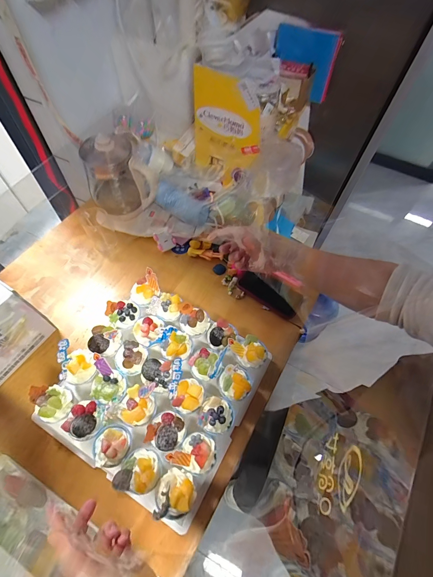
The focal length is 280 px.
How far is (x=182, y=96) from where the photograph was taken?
0.77 meters

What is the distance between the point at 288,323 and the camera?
70.4cm

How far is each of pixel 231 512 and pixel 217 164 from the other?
3.976 feet

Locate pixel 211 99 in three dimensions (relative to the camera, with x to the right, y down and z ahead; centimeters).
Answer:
(-1.1, -44.2, 66.6)

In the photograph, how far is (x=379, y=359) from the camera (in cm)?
129.0

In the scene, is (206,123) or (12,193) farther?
(12,193)

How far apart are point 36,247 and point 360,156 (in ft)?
3.94

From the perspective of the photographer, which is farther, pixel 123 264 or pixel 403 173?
pixel 403 173

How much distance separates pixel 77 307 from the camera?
0.70 metres

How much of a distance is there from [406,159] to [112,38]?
221.0 centimetres

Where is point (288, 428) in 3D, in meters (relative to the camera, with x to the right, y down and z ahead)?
(0.150, 0.290, 0.590)

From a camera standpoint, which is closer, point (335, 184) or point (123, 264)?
point (123, 264)

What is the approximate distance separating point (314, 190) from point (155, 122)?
2.665 feet

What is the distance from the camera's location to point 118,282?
75.9cm

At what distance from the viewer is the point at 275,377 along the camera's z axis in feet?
2.12

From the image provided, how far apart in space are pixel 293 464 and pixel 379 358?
950mm

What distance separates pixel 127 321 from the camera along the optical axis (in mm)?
617

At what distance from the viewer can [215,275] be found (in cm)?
77.0

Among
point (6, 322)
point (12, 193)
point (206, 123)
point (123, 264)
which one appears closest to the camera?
point (6, 322)

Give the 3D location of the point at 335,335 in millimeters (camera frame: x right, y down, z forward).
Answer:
(567, 223, 1356)

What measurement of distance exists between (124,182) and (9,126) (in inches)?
11.83

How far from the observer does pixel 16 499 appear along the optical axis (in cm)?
47.5

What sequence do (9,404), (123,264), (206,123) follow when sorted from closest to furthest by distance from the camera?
(9,404), (206,123), (123,264)
